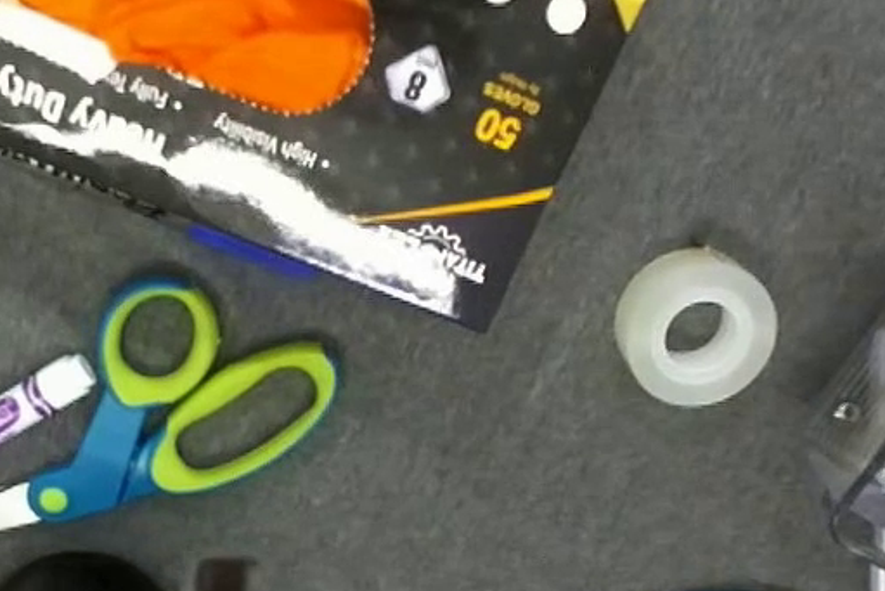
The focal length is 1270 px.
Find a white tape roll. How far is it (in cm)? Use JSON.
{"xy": [691, 279], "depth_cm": 45.3}
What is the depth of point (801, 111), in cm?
44.7
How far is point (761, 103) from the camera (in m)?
0.444
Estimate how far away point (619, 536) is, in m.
0.519
